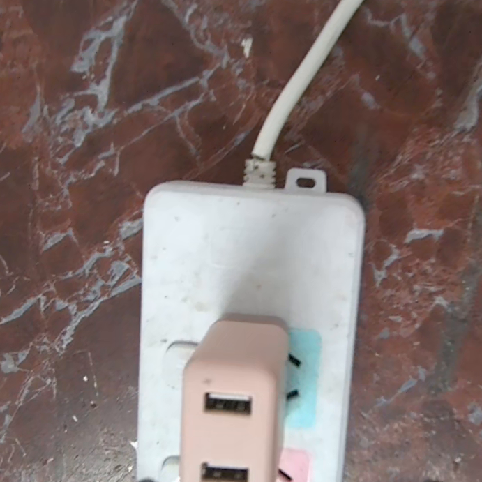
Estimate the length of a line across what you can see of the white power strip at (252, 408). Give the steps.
Physical span ≈ 7.7 cm
Opposite edges: (138, 405), (347, 411)
Apparent span = √((347 - 138)² + (411 - 405)²) = 209 px
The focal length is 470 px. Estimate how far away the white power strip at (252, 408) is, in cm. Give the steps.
Distance = focal length × physical span / apparent span = 470 × 7.7 / 209 = 17.3 cm
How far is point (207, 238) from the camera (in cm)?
16.7
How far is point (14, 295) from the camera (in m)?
0.21
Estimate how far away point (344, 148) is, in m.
0.19
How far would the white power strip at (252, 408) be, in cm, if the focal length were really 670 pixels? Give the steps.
Distance = focal length × physical span / apparent span = 670 × 7.7 / 209 = 24.7 cm
